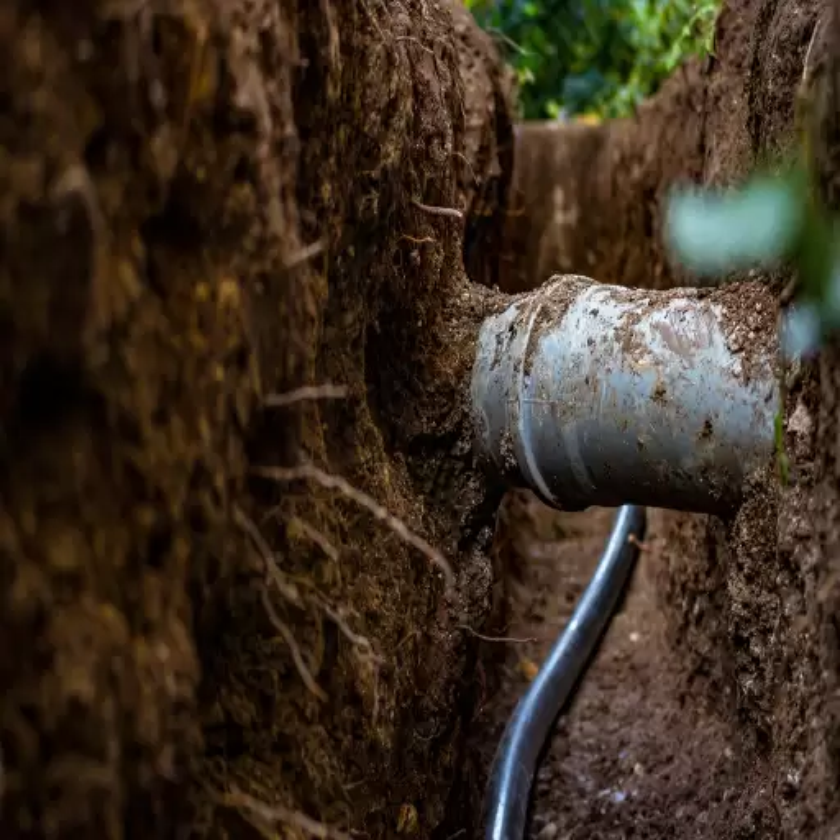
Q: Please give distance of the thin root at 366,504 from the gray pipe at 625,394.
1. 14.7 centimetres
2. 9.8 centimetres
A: 1
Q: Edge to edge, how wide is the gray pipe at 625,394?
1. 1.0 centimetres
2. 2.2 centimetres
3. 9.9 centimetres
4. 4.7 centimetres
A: 3
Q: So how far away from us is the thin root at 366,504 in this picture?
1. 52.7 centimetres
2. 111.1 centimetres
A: 1
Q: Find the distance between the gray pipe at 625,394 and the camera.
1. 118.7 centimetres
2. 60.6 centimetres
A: 2
